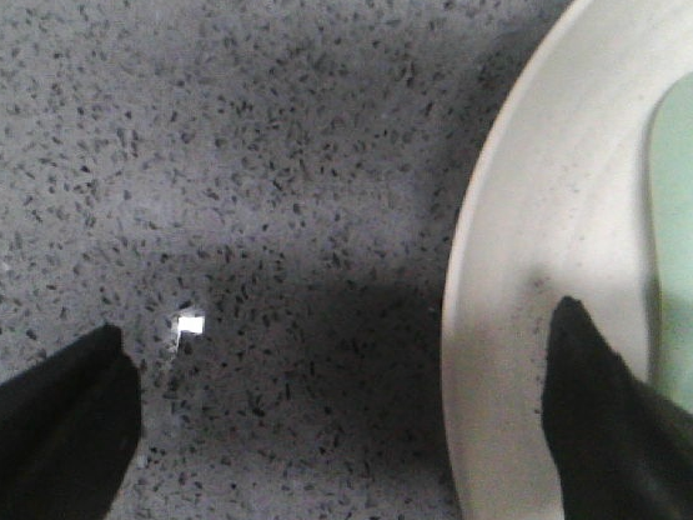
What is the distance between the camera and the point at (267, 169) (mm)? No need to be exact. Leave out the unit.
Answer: 158
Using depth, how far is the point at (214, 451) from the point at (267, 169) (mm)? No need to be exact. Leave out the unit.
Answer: 74
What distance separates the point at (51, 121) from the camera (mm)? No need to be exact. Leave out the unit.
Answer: 161
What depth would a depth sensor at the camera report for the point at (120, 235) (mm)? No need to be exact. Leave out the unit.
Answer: 160
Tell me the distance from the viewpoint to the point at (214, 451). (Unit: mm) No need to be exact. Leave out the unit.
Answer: 160
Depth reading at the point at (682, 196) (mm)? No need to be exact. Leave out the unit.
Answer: 140
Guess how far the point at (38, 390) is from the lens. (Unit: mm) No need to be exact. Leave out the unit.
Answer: 77
